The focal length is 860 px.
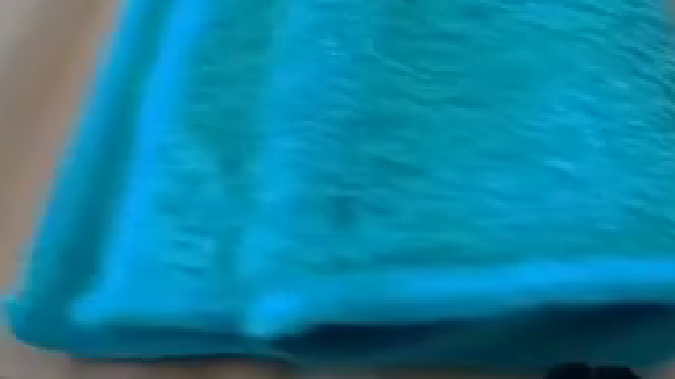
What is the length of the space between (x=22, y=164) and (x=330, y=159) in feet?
0.17

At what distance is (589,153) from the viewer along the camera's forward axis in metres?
0.10

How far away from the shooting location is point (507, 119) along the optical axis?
10.5 cm

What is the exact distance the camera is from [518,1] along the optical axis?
118 millimetres

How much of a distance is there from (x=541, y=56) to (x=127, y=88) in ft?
0.20

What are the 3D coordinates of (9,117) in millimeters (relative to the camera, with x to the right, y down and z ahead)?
(-47, -10, 142)

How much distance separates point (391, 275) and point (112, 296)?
37 mm

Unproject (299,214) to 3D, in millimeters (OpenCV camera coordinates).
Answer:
(-4, 3, 103)

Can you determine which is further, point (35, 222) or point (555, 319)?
point (35, 222)

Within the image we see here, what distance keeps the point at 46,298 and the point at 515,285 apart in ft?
0.20

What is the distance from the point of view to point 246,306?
4.05 inches

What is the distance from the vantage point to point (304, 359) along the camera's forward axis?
104 mm

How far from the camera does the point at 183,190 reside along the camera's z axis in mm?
118

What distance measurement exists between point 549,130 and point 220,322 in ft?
0.15

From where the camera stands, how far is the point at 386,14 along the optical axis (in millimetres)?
120

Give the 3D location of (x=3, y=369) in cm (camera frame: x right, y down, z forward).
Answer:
(-4.1, 2.3, 11.7)

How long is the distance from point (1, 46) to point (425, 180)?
8.1 cm

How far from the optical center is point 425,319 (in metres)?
0.09

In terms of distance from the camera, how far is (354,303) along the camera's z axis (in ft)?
0.31
